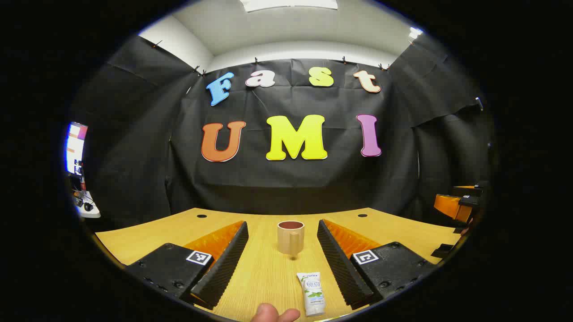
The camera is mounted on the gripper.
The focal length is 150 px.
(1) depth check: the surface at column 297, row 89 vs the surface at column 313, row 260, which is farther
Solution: The surface at column 297, row 89.
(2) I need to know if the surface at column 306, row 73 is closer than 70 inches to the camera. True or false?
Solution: True.
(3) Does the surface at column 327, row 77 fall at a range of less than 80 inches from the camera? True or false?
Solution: True.
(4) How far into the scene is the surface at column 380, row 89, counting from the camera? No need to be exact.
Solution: Roughly 31 inches.
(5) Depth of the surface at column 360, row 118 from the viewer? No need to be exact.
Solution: Roughly 31 inches.
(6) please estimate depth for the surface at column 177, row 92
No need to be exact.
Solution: Roughly 28 inches.
